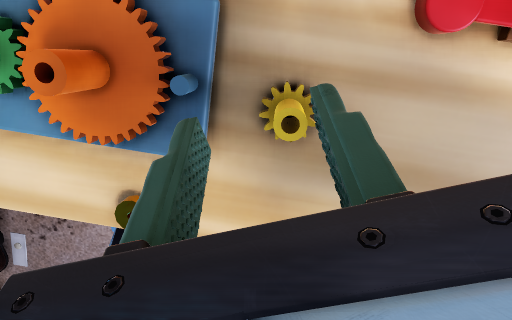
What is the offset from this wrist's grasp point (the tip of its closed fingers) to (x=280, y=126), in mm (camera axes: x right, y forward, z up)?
(13, 38, 1)

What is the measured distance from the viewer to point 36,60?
170 mm

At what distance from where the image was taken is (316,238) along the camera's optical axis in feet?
0.201

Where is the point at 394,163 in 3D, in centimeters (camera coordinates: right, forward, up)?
(10.2, 24.3, -0.3)

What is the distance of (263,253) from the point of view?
0.062 meters

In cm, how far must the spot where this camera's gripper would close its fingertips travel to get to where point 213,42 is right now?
9.3

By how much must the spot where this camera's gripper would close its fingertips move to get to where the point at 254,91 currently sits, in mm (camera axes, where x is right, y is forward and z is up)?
(-2, 83, 31)

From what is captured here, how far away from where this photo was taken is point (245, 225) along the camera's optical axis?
0.877ft

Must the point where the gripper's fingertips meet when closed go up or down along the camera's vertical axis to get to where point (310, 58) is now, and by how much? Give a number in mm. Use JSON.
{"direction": "up", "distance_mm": 51}

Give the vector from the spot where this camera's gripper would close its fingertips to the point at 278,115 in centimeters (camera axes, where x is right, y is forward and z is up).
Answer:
(1.2, 3.6, 0.7)

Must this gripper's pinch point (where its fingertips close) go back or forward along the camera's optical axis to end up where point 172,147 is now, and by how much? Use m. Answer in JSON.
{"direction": "back", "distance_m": 0.020}

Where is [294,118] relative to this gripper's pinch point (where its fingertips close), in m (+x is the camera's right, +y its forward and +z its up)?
(0.026, 0.076, 0.011)

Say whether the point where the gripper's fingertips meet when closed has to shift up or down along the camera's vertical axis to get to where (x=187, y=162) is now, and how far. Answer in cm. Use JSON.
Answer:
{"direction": "down", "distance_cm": 1.9}

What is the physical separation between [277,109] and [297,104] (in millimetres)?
13

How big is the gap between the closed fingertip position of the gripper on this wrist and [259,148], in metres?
0.096

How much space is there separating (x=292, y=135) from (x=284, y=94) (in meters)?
0.045

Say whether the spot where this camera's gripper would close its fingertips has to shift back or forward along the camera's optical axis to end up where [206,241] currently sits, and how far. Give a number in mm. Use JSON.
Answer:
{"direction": "back", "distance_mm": 83}

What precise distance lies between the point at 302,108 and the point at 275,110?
0.018 m

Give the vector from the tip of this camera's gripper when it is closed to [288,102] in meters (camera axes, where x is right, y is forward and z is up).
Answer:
(0.020, 0.054, 0.018)

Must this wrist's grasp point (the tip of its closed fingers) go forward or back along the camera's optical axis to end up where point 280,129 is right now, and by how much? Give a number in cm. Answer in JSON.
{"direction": "forward", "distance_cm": 3.8}
